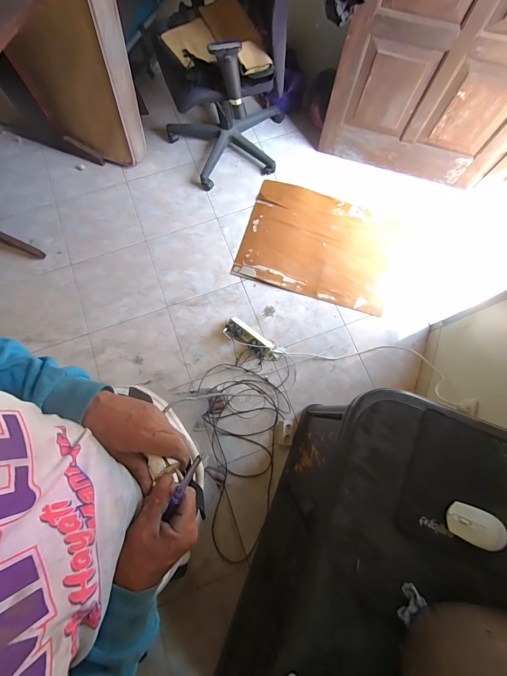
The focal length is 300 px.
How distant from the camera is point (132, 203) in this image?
5.459ft

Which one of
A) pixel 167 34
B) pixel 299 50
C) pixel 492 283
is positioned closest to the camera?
pixel 167 34

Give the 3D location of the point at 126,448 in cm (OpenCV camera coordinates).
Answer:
(-14.8, 12.9, 34.5)

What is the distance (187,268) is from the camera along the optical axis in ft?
5.141

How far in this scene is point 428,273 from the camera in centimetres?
203.2

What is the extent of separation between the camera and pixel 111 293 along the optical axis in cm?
152.6

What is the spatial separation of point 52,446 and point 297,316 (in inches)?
51.73

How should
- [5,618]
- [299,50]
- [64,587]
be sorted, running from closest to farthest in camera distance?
[5,618] → [64,587] → [299,50]

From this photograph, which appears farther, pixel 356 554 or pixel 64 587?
pixel 356 554

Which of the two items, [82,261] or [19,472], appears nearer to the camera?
[19,472]

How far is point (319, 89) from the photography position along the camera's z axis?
1.604 m

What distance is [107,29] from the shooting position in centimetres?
125.0

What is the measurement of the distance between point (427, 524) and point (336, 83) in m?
1.770

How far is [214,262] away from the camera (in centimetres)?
156.9

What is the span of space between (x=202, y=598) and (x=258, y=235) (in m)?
1.700

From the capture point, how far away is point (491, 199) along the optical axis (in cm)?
163.3

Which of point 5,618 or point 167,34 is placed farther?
point 167,34

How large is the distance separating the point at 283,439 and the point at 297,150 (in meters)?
1.624

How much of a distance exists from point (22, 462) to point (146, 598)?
0.642 ft

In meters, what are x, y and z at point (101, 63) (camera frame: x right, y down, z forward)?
(-0.725, -1.306, 1.410)

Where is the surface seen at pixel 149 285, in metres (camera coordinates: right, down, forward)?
(-0.539, -0.271, 1.539)

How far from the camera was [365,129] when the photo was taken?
5.075ft

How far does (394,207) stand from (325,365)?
1.162 meters
